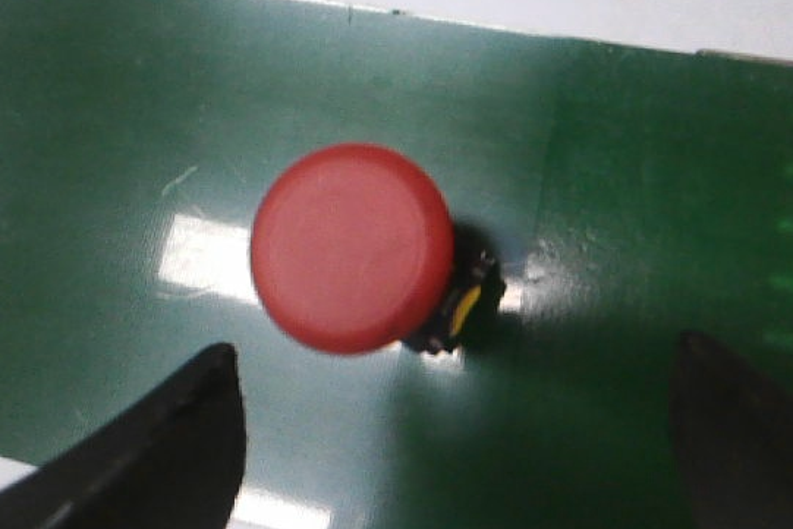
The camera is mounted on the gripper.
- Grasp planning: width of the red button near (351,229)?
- 0.037 metres.
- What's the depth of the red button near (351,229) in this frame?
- 0.132 metres.
